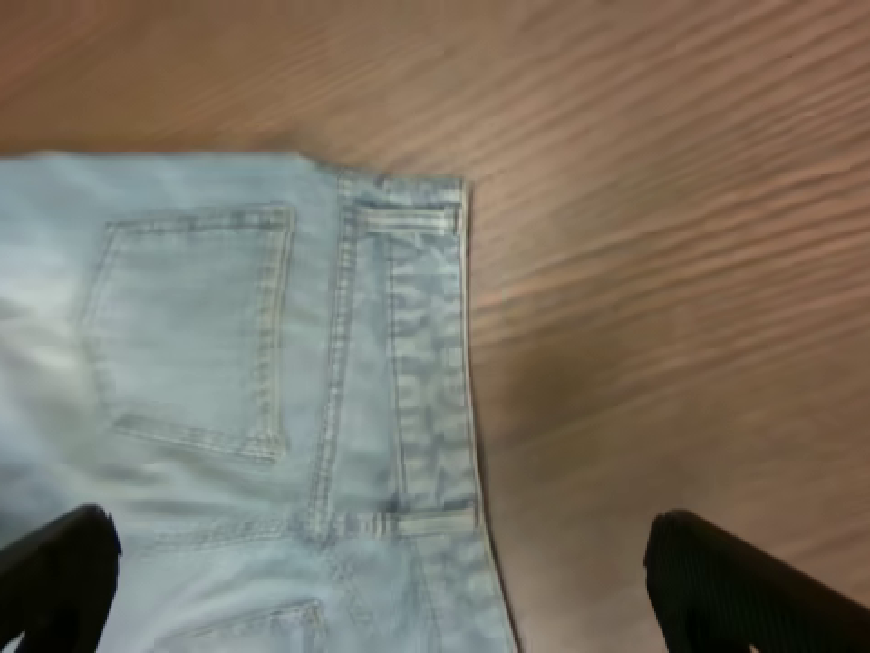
By how much, and which way, is the back pocket located at (182, 309) off to the side of the gripper, in meters?
Answer: Left 0.114 m.
Along the approach axis only, how far from the fingertips to the back pocket located at (182, 309), in meters?
Answer: Approximately 0.235 m.
